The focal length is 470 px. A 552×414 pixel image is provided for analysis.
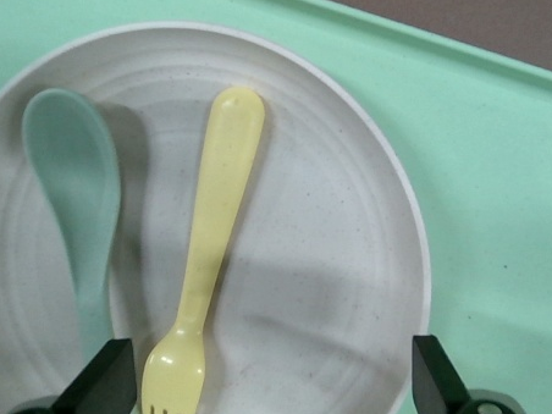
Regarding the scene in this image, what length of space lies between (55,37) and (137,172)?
7.1 cm

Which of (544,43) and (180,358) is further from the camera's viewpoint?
(180,358)

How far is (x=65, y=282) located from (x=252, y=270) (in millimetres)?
84

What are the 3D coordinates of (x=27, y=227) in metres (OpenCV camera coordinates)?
(-0.107, 0.009, 0.211)

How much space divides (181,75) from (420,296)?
12.6 centimetres

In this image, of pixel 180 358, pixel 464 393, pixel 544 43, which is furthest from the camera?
pixel 180 358

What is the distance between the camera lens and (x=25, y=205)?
0.685ft

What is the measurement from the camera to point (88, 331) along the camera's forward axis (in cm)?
20.9

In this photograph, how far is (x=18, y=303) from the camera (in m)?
0.215

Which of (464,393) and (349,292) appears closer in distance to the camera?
(464,393)

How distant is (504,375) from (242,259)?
4.65 inches

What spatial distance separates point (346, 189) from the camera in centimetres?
18.8

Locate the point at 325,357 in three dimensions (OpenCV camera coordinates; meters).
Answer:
(0.021, 0.062, 0.200)

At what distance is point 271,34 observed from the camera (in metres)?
0.191

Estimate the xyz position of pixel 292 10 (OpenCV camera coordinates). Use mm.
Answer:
(7, -80, 188)

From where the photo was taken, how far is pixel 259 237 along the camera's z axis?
0.198m

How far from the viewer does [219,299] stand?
0.204 metres

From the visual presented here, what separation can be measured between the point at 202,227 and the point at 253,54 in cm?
7.2

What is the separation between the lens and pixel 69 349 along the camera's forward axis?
218 mm

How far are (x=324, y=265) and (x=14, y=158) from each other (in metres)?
0.136

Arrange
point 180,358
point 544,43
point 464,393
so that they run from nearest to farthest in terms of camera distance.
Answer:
1. point 464,393
2. point 544,43
3. point 180,358

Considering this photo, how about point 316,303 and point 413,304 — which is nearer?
point 413,304

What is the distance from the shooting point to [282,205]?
19.5 centimetres
